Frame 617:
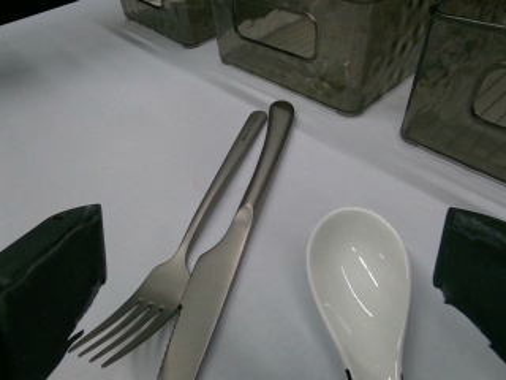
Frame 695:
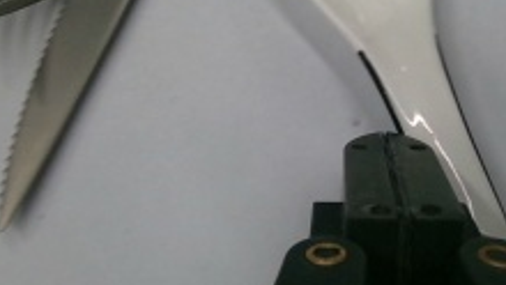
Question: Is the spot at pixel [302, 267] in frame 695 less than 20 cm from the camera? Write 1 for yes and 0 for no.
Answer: 1

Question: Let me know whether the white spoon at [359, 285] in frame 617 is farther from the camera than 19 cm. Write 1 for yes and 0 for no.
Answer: 0

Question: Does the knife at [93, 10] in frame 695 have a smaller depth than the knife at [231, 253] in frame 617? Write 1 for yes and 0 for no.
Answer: 1

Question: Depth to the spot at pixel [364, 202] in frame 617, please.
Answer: Around 18.8 cm

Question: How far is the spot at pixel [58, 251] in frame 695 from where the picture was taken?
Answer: Around 12.0 cm

